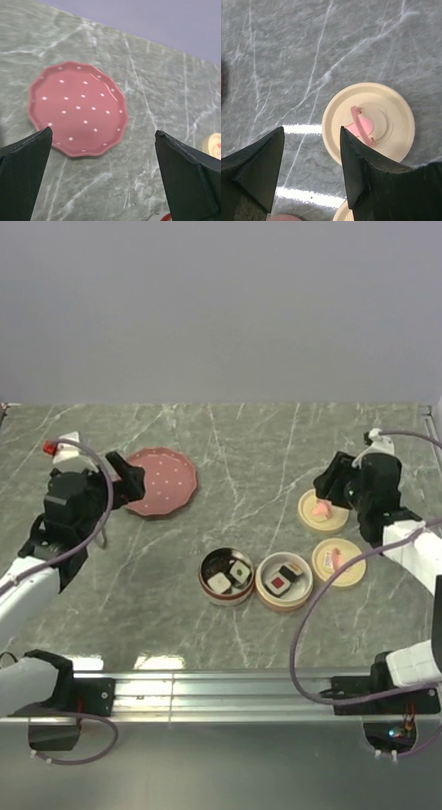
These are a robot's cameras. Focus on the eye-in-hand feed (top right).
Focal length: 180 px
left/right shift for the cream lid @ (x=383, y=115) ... 0.09 m to the right
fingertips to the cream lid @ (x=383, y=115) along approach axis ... 0.05 m
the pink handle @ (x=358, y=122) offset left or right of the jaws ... 0.05 m to the right
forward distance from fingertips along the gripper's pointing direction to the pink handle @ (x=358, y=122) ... 0.04 m
